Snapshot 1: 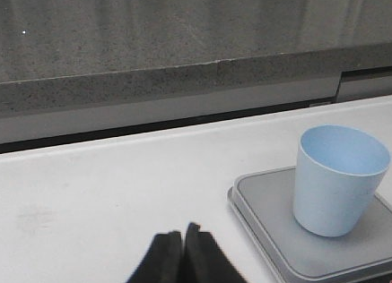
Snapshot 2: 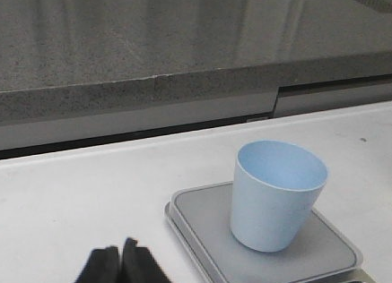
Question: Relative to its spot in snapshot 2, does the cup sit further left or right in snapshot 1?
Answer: right

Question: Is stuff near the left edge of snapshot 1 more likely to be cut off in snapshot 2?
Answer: yes

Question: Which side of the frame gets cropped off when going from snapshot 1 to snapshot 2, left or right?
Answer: left

